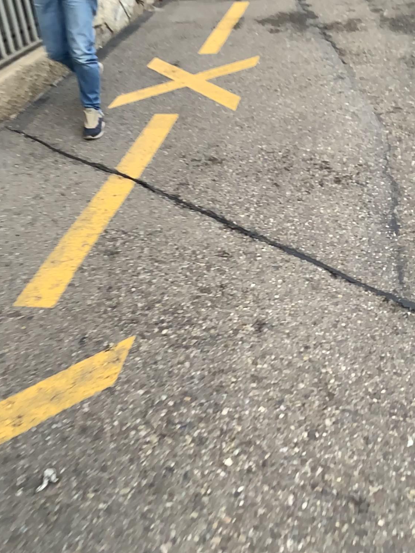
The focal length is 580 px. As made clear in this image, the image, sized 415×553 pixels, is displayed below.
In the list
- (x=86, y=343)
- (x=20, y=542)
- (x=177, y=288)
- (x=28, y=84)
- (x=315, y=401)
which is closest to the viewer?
(x=20, y=542)

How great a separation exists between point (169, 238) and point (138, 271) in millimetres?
233

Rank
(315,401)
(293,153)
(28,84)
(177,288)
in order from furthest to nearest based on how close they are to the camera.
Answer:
1. (28,84)
2. (293,153)
3. (177,288)
4. (315,401)

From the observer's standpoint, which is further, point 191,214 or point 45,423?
point 191,214

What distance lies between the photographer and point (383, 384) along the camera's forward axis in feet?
5.36

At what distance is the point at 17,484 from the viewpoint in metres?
1.47

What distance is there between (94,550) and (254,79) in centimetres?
316

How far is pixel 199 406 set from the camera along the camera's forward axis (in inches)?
63.8

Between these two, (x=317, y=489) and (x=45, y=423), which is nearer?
(x=317, y=489)

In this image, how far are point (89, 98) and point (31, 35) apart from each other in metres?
1.07

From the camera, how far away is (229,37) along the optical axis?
458 cm

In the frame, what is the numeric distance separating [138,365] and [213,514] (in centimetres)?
54

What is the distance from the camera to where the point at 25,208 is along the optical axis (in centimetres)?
261

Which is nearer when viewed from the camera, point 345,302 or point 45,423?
point 45,423

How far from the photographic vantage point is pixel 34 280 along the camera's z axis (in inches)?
84.7

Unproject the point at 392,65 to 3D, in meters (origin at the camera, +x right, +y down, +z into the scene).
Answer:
(1.25, -1.42, 3.83)

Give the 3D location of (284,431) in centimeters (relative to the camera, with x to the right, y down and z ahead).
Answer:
(20, 40, 153)

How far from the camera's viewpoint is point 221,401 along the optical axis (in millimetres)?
1627

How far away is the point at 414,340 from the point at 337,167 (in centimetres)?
120

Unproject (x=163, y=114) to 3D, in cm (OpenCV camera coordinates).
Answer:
(-26, -95, 339)

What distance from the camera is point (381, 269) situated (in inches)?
81.3

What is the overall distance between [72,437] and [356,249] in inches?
48.0

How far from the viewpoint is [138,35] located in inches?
192
